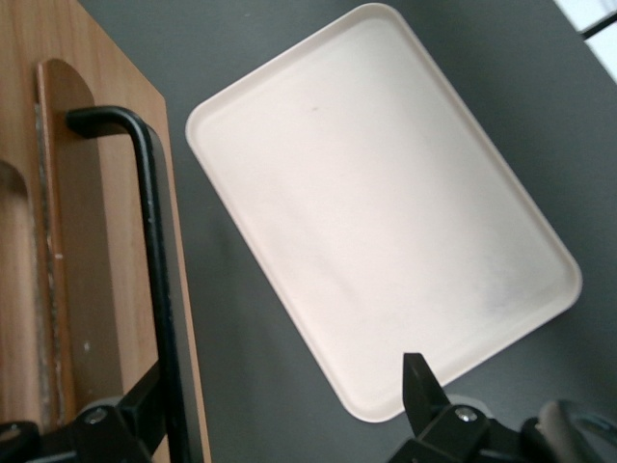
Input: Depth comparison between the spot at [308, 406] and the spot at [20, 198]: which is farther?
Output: the spot at [308, 406]
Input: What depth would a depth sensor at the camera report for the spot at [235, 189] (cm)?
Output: approx. 40.3 centimeters
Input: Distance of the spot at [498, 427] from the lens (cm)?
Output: approx. 9.7 centimeters
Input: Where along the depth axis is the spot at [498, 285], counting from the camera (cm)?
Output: approx. 38.0 centimeters
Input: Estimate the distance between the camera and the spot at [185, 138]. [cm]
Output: approx. 41.3 centimeters
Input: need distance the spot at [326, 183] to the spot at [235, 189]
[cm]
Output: approx. 9.8 centimeters
